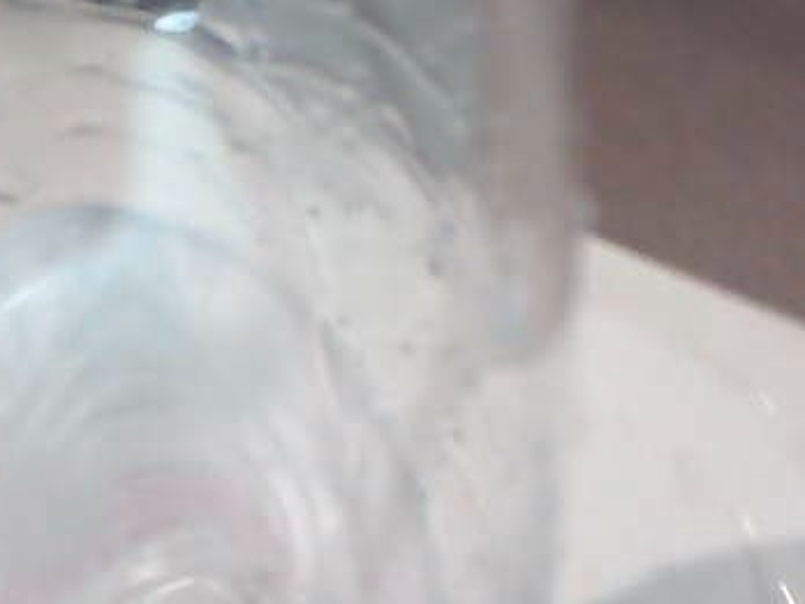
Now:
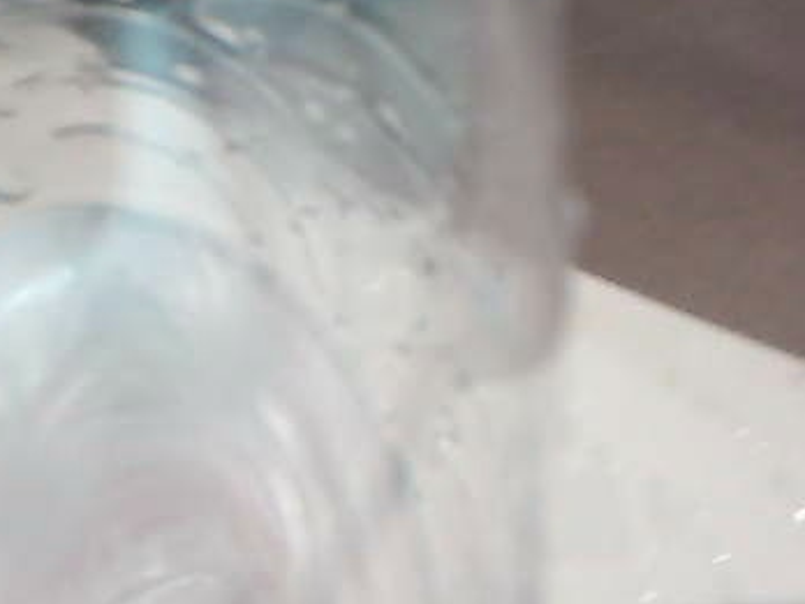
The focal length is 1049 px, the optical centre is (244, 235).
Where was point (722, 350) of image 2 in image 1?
[742, 318]
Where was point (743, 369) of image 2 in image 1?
[762, 337]
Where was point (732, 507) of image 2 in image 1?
[753, 477]
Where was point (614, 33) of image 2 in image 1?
out of view
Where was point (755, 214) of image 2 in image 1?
[753, 141]
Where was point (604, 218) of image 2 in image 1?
[603, 148]
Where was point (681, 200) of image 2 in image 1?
[679, 128]
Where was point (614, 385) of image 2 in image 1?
[637, 356]
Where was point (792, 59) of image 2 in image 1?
out of view
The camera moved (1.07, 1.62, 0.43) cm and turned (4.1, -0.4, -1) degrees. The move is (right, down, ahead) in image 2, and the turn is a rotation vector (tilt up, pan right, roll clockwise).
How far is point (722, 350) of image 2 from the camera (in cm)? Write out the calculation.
Same point in image 1: (742, 318)
Lens distortion: small
Corrected for the turn = (742, 318) rotated by (-4.1, 0.4, 1) degrees = (753, 403)
Parallax in y = 403 - 350 = 53 px
Pixels from centre = 403 - 235 = 168 px
Depth = (focal length * move down - pixels from centre * move ahead) / parallax = (1049 * 1.62 - 168 * 0.43) / 53 = (1699.38 - 72.24) / 53 = 1627.14 / 53 = 30.7 cm
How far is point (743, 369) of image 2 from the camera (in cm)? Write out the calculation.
Same point in image 1: (762, 337)
Lens distortion: small
Corrected for the turn = (762, 337) rotated by (-4.1, 0.4, 1) degrees = (774, 423)
Parallax in y = 423 - 369 = 54 px
Pixels from centre = 423 - 235 = 188 px
Depth = (focal length * move down - pixels from centre * move ahead) / parallax = (1049 * 1.62 - 188 * 0.43) / 54 = (1699.38 - 80.84) / 54 = 1618.54 / 54 = 30.0 cm
